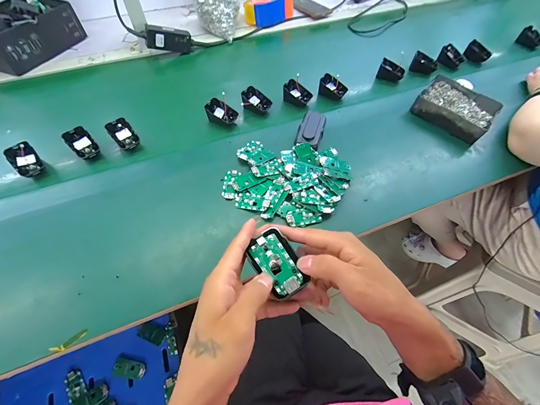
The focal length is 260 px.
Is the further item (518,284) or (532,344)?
(532,344)

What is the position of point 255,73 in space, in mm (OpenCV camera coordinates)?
(-48, -426, 872)

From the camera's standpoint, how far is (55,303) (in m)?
0.40

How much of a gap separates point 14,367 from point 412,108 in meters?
0.85

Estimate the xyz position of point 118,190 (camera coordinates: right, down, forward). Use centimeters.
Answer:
(-29.8, -2.3, 52.2)

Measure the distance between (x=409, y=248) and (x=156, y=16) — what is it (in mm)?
1291

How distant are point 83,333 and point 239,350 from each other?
30.5 cm

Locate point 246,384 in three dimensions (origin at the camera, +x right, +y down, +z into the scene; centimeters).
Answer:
(-3.8, 29.0, 42.1)

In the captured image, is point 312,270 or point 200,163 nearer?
point 312,270

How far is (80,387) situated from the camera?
52.2 centimetres

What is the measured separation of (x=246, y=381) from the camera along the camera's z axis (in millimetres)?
423

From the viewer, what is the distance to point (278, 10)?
832 millimetres

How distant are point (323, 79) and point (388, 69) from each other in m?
0.19

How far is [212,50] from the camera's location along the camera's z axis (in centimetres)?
81.1

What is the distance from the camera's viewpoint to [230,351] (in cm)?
19.8

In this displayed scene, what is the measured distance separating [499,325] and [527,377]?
0.639 ft

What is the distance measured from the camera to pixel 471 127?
1.846ft

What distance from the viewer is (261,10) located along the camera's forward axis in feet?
2.67

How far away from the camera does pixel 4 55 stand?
0.64 meters

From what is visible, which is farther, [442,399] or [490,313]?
[490,313]

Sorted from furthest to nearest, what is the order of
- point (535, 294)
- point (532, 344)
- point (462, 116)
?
point (532, 344)
point (535, 294)
point (462, 116)

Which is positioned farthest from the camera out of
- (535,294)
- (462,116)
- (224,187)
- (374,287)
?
(535,294)

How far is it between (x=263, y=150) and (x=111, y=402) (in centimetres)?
57.4
